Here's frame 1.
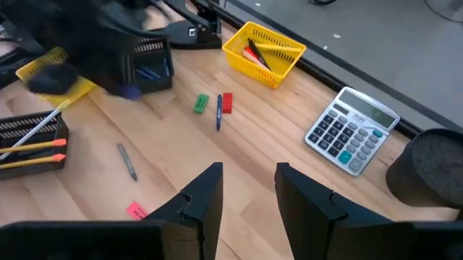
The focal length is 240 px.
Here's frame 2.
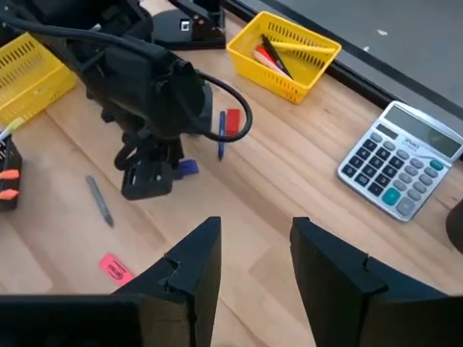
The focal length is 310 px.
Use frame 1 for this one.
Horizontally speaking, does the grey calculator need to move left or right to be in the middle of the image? left
